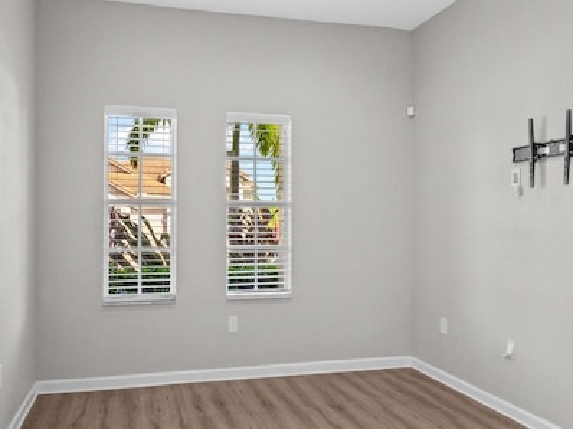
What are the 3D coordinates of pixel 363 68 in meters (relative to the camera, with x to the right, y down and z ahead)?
(0.66, -1.30, 4.32)

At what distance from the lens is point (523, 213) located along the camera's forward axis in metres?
3.34

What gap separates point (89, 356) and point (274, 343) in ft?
4.89

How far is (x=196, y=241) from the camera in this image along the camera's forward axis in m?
3.78

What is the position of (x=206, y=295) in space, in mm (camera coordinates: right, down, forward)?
(-659, 663, 3800)

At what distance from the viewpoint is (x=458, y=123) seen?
3927 millimetres

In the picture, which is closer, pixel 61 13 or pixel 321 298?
pixel 61 13

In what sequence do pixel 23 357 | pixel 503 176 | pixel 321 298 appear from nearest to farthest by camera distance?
pixel 23 357
pixel 503 176
pixel 321 298

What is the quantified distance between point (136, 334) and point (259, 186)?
1570 millimetres

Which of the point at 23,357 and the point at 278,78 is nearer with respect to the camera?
the point at 23,357

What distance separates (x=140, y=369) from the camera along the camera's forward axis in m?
3.60

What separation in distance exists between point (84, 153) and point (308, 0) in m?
2.12

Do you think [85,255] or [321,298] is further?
[321,298]

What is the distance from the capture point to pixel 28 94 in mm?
3085

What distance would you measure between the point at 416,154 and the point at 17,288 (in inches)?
135

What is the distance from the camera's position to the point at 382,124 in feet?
14.4

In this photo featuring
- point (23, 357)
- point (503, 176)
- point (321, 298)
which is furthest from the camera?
point (321, 298)

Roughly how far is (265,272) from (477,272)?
160cm

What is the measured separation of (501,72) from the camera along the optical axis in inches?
138

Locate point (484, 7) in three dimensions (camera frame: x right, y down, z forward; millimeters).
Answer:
(1416, -1504, 3664)

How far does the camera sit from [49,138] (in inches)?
134

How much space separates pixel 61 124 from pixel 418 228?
10.3 ft

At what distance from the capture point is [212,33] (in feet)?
12.6
